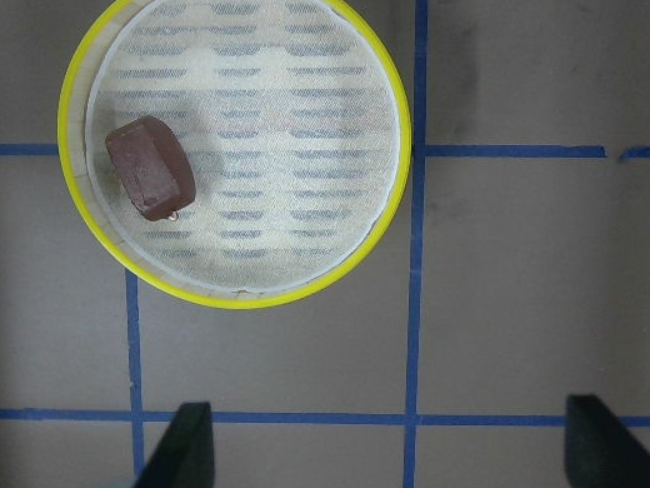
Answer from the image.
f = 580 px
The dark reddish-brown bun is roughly 0.045 meters across.
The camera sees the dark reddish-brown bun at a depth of 0.357 meters.
